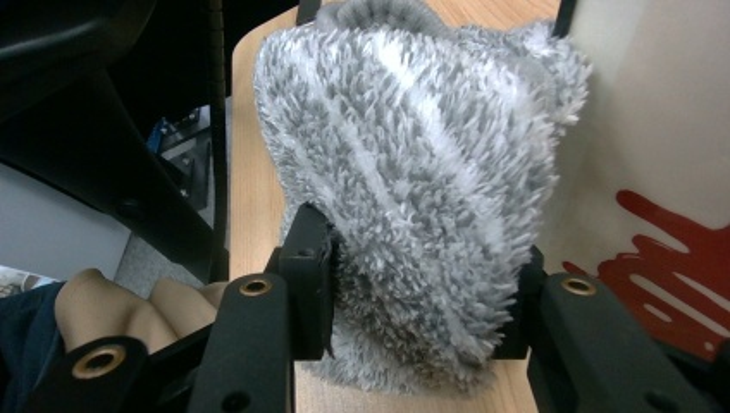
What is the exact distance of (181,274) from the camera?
3.665 ft

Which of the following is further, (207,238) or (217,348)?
(207,238)

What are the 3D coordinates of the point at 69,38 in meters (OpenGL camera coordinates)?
(-0.134, 0.077, -0.170)

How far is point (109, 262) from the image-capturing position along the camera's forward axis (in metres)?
1.217

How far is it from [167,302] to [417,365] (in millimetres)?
200

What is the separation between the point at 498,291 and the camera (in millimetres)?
73

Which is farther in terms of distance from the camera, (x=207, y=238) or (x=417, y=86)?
(x=207, y=238)

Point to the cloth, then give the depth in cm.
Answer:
(414, 172), 7.2 cm

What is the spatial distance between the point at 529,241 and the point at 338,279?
0.043 metres

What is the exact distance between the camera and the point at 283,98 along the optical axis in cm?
7.9

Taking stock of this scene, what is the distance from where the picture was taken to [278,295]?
0.221 ft

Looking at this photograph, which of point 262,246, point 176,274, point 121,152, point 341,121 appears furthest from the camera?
point 176,274

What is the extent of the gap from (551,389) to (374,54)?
0.224ft

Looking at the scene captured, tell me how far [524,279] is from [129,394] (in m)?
0.069

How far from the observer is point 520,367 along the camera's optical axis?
0.389ft

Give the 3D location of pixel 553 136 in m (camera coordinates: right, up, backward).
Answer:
(0.034, 0.012, -0.066)

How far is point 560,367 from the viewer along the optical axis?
0.062m

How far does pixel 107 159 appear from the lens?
268mm
